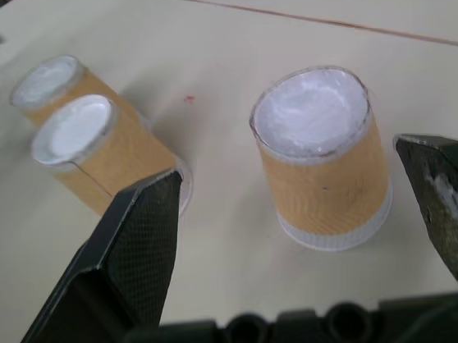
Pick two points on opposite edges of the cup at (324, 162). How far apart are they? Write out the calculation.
Actual size ≈ 9.6 cm
Opposite edges: (297, 72), (351, 247)
Size in pixels = √((351 − 297)² + (247 − 72)²) = 183 px
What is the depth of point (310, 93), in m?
0.153
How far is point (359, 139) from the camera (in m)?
0.134
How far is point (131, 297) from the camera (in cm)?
6.5
